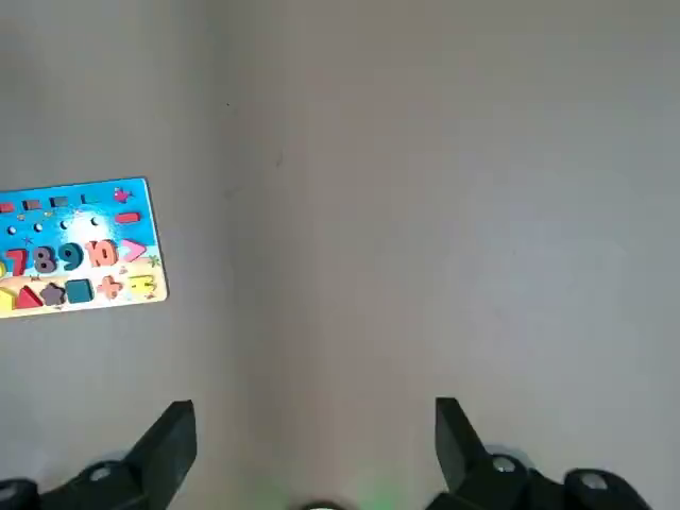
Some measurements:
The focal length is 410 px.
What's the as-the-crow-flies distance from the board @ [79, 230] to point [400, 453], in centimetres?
58.7 centimeters

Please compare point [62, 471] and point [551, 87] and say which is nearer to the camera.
point [551, 87]

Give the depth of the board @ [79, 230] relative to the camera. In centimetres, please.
58.1 centimeters

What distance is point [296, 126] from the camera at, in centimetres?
55.7 centimeters

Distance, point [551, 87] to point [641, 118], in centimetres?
13.0 centimeters

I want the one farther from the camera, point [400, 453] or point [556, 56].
point [400, 453]

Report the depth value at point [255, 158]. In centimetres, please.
56.6 centimeters

